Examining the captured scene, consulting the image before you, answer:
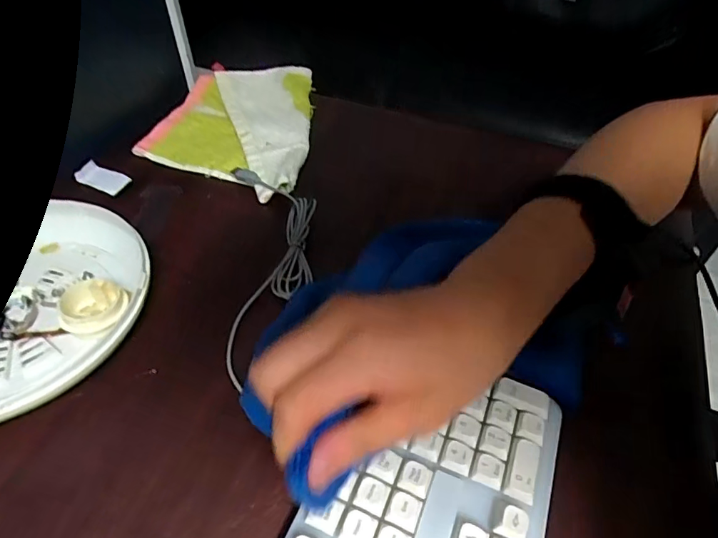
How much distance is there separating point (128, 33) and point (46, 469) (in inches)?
18.55

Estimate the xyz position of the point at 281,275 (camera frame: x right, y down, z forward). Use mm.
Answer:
(-65, 6, 401)

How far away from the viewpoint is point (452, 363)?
0.203 meters

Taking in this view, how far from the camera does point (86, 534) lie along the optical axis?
0.882 feet

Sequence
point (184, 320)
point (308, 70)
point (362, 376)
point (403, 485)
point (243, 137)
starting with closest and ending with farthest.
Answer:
1. point (362, 376)
2. point (403, 485)
3. point (184, 320)
4. point (243, 137)
5. point (308, 70)

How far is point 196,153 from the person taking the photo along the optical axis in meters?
0.522

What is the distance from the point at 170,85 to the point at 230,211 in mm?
244

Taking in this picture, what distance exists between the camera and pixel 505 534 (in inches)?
10.12

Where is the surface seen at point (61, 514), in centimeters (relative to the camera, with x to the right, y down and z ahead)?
(-17.0, 14.0, 27.3)

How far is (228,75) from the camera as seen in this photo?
0.597m

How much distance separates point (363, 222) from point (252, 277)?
20.1cm

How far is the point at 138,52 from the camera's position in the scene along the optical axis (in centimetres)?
56.0

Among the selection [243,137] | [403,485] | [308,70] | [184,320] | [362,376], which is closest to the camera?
[362,376]

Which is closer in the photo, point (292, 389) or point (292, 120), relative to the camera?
point (292, 389)

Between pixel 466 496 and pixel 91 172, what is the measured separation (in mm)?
455

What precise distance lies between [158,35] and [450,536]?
576 mm

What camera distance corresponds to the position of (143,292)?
34.7 cm

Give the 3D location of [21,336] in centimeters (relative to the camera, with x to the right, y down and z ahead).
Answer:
(-24.1, 4.8, 34.1)

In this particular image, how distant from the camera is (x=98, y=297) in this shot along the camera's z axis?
362 millimetres

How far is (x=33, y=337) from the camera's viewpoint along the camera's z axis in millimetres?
342

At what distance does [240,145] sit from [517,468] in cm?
41.3

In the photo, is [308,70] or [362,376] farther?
[308,70]

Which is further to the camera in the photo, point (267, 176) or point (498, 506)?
point (267, 176)
